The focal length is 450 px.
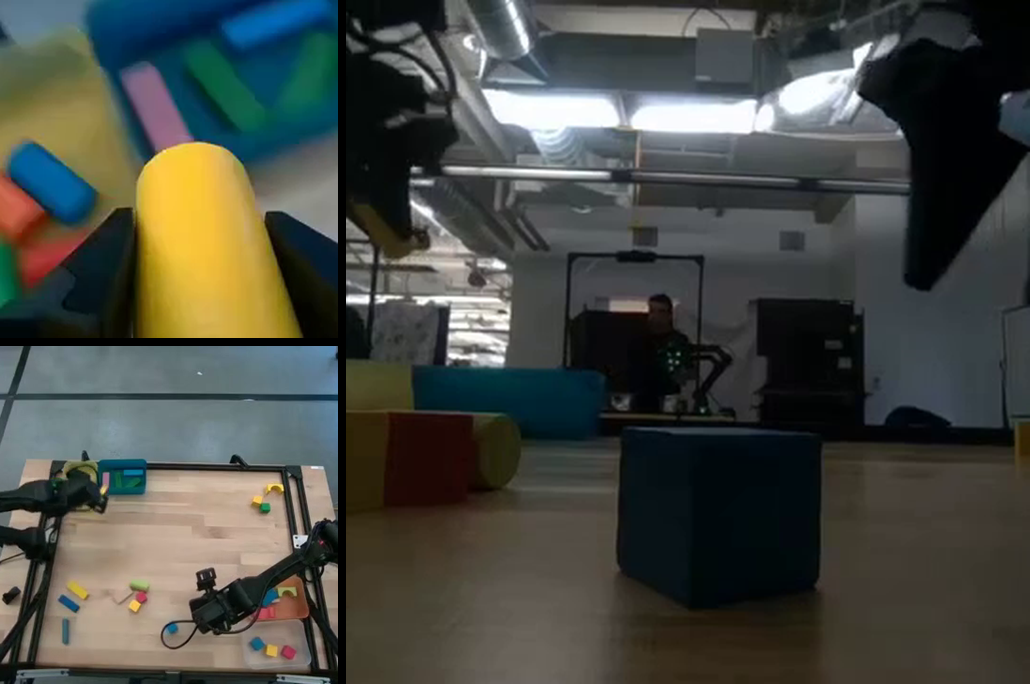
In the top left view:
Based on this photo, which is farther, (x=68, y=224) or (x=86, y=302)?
(x=68, y=224)

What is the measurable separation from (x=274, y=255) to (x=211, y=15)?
273 millimetres

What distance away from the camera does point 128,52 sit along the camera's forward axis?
32.7 centimetres

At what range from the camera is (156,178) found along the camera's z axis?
10.7cm

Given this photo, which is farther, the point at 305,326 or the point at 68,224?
the point at 68,224

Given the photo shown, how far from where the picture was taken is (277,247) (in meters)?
0.092

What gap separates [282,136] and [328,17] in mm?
119

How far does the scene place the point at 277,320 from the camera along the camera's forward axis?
74 millimetres

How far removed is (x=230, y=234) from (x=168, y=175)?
0.024 metres

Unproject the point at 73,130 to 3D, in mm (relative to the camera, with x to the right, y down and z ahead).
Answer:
(-69, -28, 322)

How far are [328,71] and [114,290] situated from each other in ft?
0.909

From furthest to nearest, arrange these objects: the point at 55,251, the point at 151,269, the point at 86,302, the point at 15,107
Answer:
the point at 15,107
the point at 55,251
the point at 151,269
the point at 86,302

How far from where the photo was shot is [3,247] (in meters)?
0.270

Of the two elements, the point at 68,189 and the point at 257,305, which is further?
the point at 68,189

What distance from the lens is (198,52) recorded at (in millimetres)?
321

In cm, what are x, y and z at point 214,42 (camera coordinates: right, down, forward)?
(3.4, -9.6, 33.8)

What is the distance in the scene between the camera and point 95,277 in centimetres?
7.1

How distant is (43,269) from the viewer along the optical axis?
26.9 centimetres

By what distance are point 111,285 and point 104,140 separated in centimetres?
25.2

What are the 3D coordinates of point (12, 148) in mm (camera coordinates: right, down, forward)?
(-114, -15, 322)

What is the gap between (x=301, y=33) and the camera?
0.336m

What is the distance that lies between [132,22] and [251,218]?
0.797 feet

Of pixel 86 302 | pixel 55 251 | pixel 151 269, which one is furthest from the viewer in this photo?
pixel 55 251
